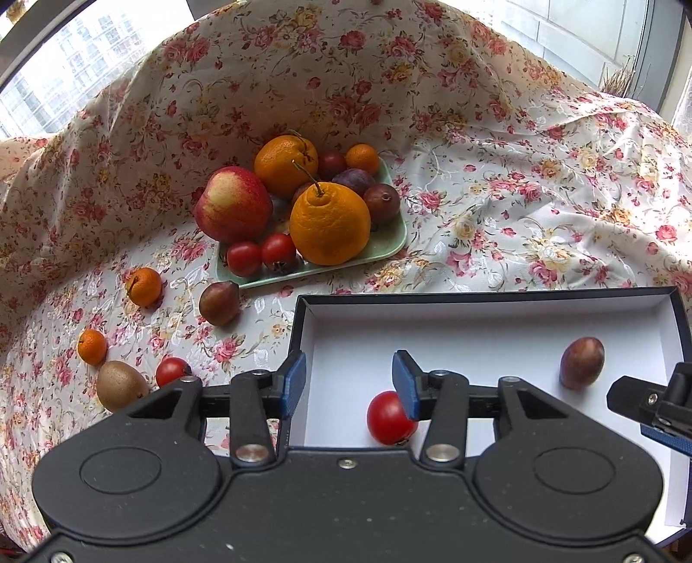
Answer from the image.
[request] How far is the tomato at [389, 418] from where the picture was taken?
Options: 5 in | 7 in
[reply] 7 in
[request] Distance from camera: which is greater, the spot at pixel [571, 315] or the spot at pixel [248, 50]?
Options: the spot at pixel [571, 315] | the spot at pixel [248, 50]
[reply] the spot at pixel [248, 50]
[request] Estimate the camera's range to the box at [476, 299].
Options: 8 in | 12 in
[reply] 8 in
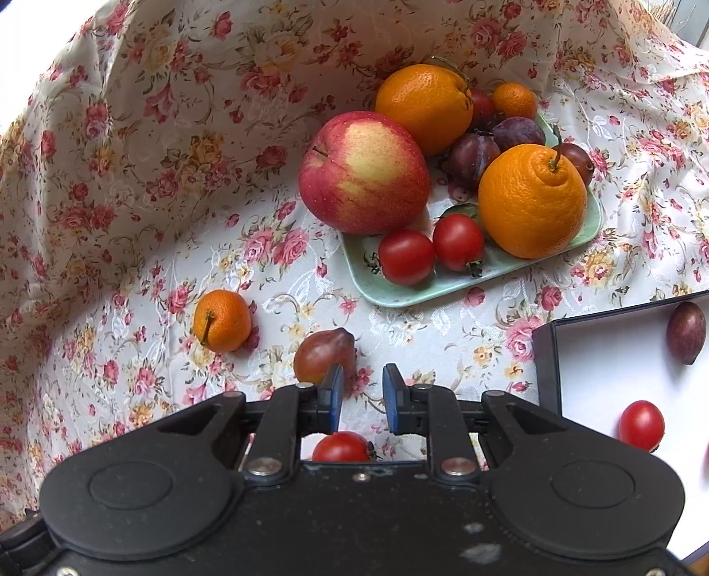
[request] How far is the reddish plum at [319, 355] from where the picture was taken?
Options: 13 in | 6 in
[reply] 6 in
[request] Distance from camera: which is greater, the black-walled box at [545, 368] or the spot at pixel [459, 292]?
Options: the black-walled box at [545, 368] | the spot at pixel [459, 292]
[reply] the spot at pixel [459, 292]
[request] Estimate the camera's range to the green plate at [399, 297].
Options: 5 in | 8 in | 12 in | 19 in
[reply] 8 in
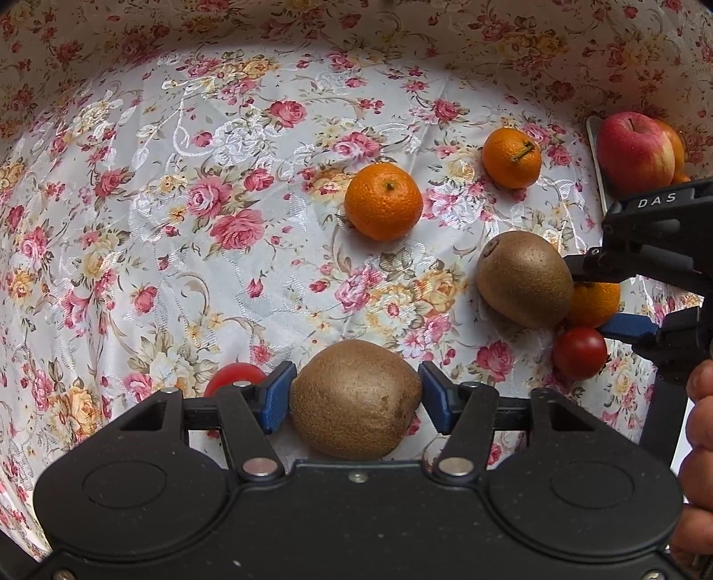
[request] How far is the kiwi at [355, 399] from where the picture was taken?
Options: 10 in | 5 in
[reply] 5 in
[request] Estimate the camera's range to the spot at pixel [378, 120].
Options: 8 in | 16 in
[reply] 8 in
